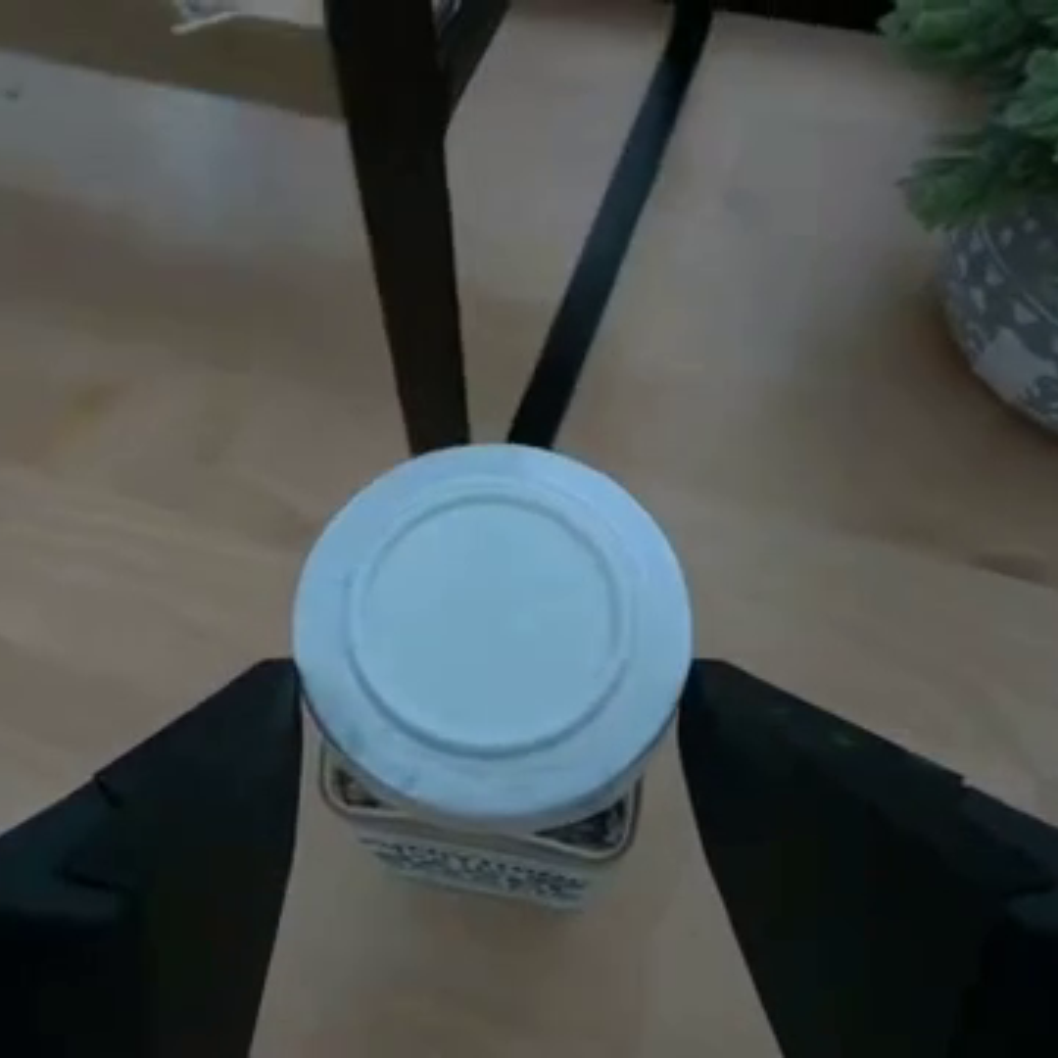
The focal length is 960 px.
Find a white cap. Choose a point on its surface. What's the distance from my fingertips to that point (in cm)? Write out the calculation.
Where the fingertips would meet: pixel (492, 694), depth ≈ 10.9 cm
White cap: pixel (495, 633), depth ≈ 10.5 cm
Ahead = object depth - fingertip depth = 10.5 - 10.9 = -0.4 cm
Right of the fingertips ≈ 0.0 cm
Down from the fingertips ≈ -0.7 cm
Straight-line distance = sqrt(ahead^2 + right^2 + down^2) = sqrt((-0.4)^2 + 0.0^2 + (-0.7)^2) = 0.8 cm
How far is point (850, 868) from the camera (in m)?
0.072
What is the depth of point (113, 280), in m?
0.278
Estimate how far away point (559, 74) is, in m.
0.299
